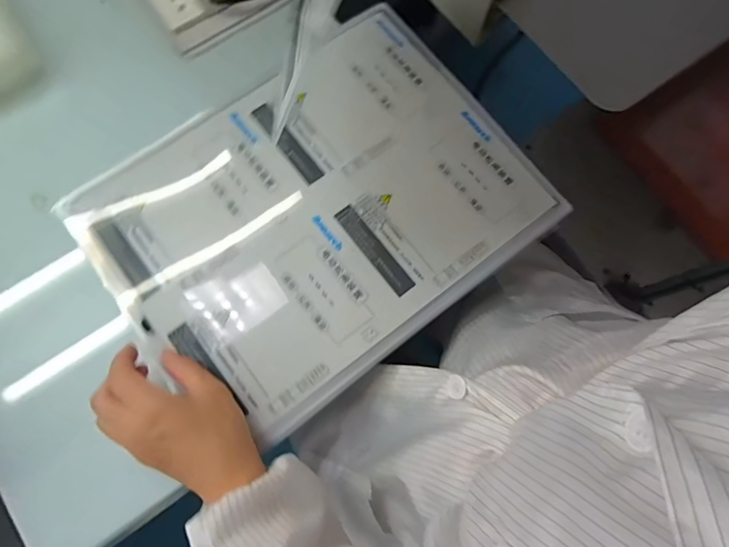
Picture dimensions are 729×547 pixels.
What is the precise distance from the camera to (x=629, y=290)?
0.716 m

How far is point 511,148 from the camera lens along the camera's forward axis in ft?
1.424

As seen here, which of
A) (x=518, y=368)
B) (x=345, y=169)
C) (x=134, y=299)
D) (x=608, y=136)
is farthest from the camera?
(x=608, y=136)

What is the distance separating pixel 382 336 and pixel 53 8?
50.0cm

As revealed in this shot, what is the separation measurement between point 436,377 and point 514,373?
0.072m

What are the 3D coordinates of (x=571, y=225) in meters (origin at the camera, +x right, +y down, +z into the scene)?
(0.386, -0.088, 0.828)

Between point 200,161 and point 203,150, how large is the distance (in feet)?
0.036

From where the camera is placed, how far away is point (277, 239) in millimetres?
393

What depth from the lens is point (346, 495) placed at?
0.390 meters

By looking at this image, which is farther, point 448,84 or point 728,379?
point 448,84

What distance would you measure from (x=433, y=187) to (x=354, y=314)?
0.464 feet

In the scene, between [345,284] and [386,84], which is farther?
[386,84]

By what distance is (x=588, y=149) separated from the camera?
2.405 feet

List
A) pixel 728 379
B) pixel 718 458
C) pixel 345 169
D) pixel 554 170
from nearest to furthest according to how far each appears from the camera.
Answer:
pixel 718 458, pixel 728 379, pixel 345 169, pixel 554 170

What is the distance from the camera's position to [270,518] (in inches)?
11.32

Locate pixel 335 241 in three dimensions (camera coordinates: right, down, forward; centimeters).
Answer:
(-2.7, -2.9, 39.8)

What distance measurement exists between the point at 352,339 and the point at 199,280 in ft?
0.481

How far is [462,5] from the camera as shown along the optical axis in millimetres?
522

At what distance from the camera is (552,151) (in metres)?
0.774

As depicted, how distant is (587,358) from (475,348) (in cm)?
9.3

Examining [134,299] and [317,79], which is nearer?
[134,299]

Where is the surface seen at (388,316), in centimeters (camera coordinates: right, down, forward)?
(2.1, 3.8, 38.3)

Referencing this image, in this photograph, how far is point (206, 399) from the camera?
0.323m
